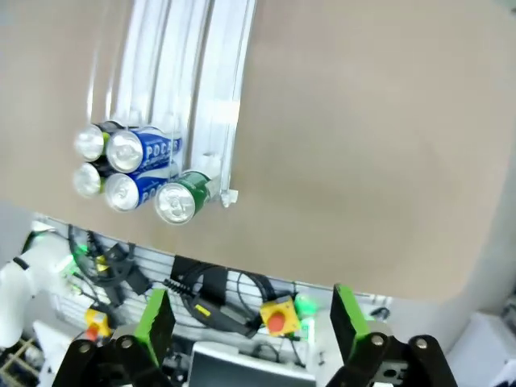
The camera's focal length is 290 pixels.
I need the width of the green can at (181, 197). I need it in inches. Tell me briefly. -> Measured across, the green can at (181, 197) comes to 1.9 in.
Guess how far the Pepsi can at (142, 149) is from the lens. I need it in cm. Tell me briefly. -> The Pepsi can at (142, 149) has a depth from the camera of 32.5 cm.
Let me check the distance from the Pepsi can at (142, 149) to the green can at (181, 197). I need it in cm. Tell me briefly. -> The Pepsi can at (142, 149) and the green can at (181, 197) are 7.5 cm apart.
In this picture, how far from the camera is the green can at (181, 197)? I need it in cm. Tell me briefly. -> Measured from the camera, the green can at (181, 197) is 33.3 cm away.
